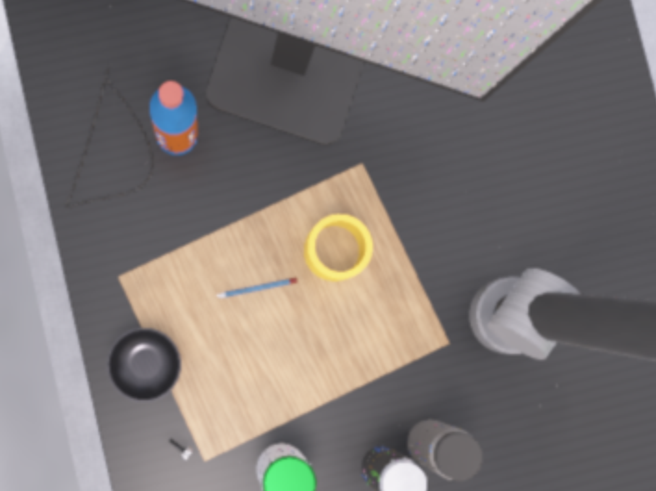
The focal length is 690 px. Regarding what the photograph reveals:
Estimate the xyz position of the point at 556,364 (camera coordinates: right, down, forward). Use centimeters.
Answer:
(34.8, 18.4, 111.5)

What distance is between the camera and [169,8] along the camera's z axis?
1085 millimetres

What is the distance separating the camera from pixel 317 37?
942 millimetres

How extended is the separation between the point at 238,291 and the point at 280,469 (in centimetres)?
27.1

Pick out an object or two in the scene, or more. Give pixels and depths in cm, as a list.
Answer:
- jar (445,449): 93.7 cm
- can (286,477): 91.4 cm
- bowl (143,365): 100.2 cm

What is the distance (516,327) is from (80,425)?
109.1 centimetres

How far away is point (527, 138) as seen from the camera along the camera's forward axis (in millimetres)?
1155

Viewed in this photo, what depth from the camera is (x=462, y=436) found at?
0.943 metres

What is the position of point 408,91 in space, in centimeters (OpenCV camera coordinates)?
(12.2, -23.7, 113.2)

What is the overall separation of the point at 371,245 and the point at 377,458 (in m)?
0.307

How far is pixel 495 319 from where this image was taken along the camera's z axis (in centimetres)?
100.0

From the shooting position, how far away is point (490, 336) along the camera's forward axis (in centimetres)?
106.6

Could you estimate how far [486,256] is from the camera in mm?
1118

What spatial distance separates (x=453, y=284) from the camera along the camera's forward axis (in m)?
1.104
